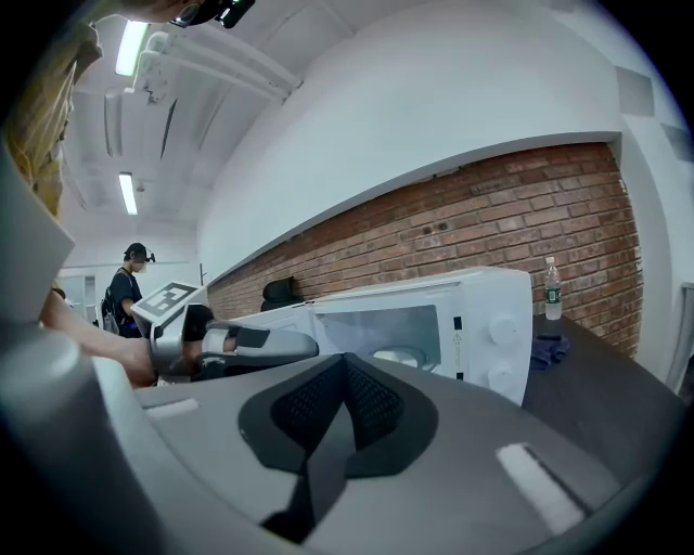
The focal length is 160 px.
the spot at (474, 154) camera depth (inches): 17.9
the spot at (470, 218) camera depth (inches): 22.7
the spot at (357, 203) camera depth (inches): 31.9
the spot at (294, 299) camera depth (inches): 43.1
